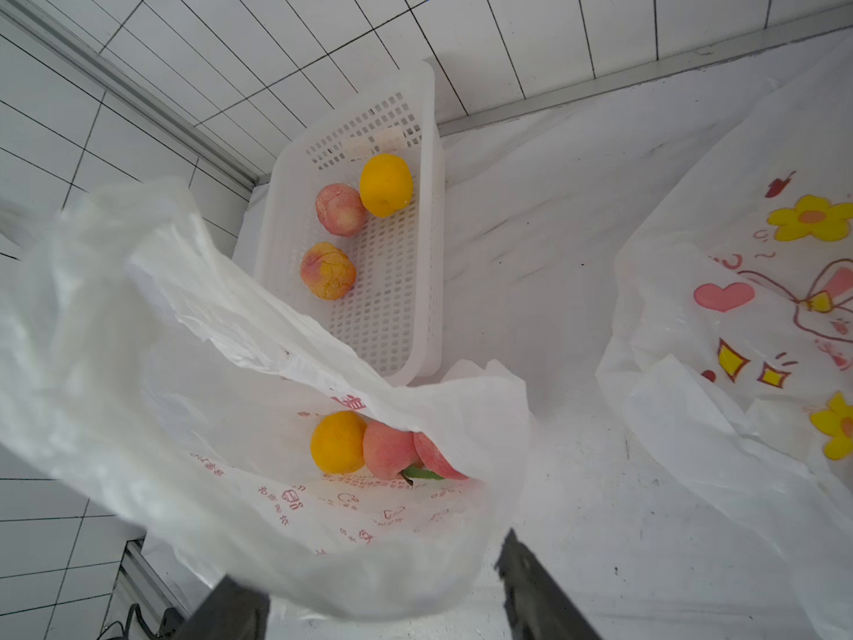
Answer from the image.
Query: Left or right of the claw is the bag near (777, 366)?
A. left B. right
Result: B. right
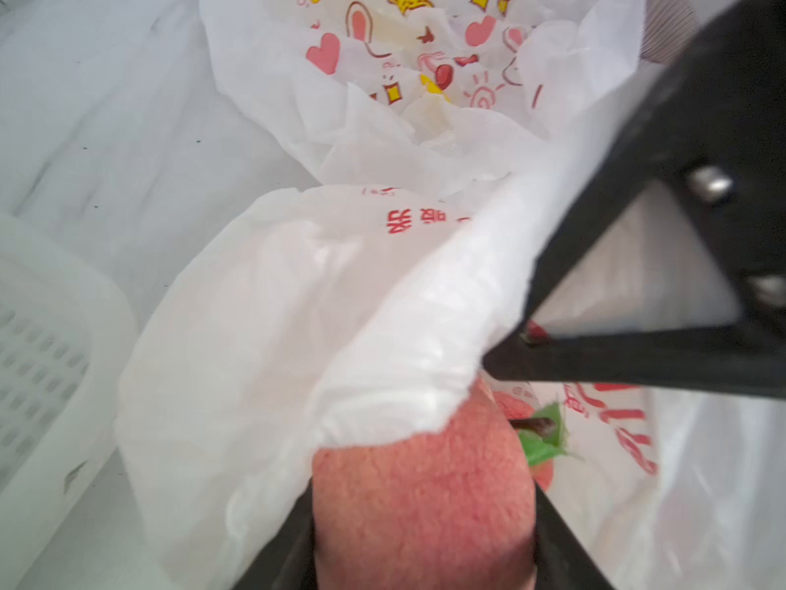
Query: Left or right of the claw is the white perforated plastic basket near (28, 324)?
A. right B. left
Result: B. left
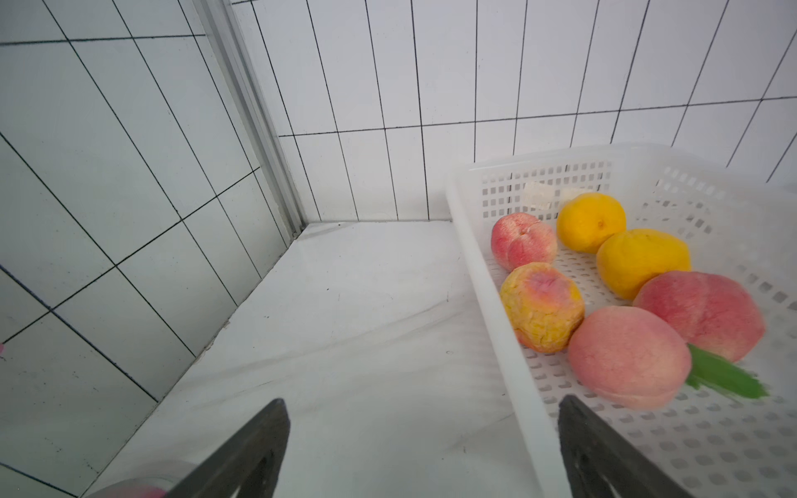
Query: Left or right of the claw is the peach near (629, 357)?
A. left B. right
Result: B. right
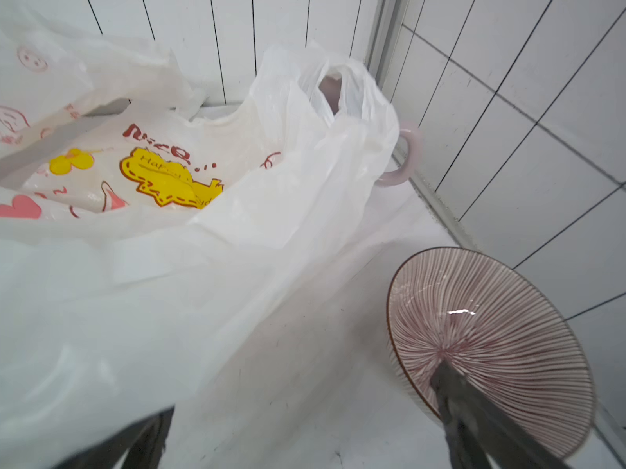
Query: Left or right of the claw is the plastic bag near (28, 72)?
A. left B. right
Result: A. left
